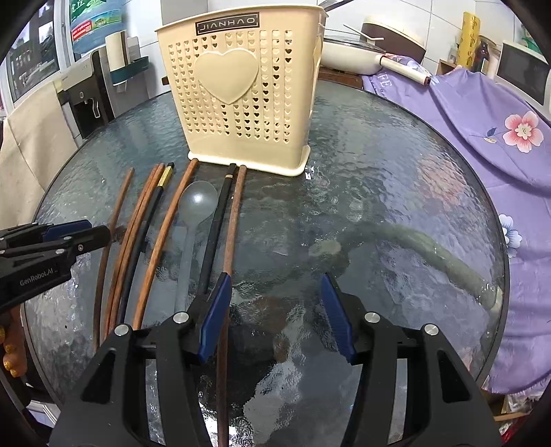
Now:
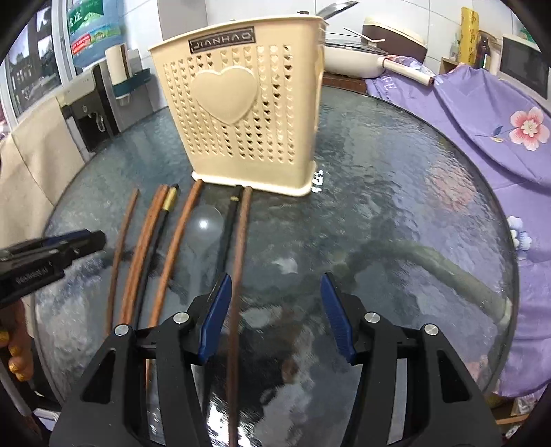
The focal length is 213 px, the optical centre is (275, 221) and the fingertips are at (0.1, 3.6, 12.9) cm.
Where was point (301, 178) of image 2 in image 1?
[295, 158]
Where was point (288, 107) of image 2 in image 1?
[286, 88]
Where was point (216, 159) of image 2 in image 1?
[213, 138]
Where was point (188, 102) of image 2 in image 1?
[190, 81]
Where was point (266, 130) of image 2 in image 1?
[263, 110]
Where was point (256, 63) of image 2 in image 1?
[259, 46]
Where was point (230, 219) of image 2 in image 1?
[224, 195]
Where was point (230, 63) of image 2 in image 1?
[234, 45]
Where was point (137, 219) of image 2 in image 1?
[131, 197]
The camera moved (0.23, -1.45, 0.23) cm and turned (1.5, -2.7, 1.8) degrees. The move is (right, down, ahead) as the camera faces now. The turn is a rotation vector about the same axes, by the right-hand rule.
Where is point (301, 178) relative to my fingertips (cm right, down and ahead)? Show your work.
In image 1: (295, 158)
Lens distortion: too large to triangulate
Depth ≈ 18.8 cm
Right of the camera = (x - centre x) · depth / focal length = (301 - 275) · 18.8 / 213 = 2.3 cm
Down from the camera = (y - centre y) · depth / focal length = (178 - 221) · 18.8 / 213 = -3.8 cm
From the fingertips = (right, down, depth) - fingertips = (2.3, -3.8, 18.8) - (0.1, 3.6, 12.9) = (2.2, -7.4, 5.9) cm
Is that point where the fingertips would close? no
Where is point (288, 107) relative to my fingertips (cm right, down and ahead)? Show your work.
In image 1: (286, 88)
Lens distortion: too large to triangulate
Depth ≈ 13.5 cm
Right of the camera ≈ 0.9 cm
Down from the camera ≈ -8.2 cm
From the fingertips = (right, down, depth) - fingertips = (0.9, -8.2, 13.5) - (0.1, 3.6, 12.9) = (0.8, -11.8, 0.6) cm
Is that point where the fingertips would close? no
